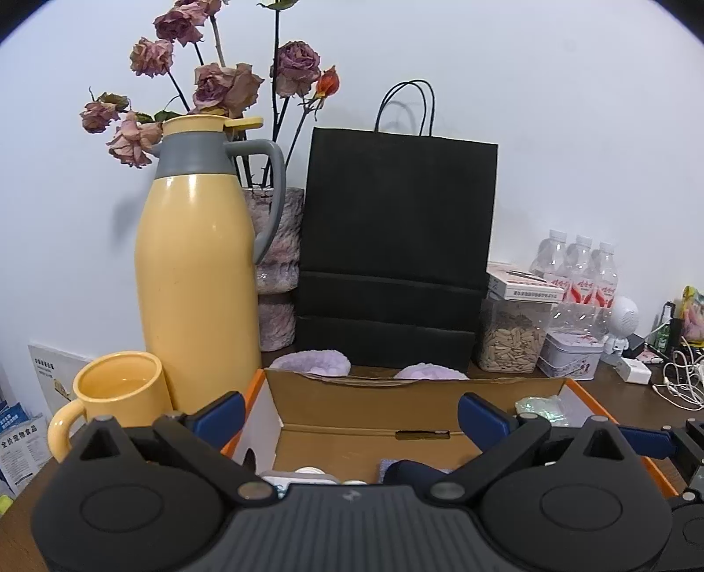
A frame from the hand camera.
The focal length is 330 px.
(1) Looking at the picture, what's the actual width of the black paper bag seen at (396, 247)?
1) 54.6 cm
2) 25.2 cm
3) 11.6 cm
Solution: 2
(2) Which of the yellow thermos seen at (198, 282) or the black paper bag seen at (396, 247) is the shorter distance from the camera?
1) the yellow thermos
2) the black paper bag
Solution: 1
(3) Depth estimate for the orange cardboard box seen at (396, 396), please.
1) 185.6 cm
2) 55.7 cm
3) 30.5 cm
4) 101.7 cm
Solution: 3
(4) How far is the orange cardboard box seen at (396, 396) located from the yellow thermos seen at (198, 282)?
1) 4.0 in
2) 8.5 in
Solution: 2
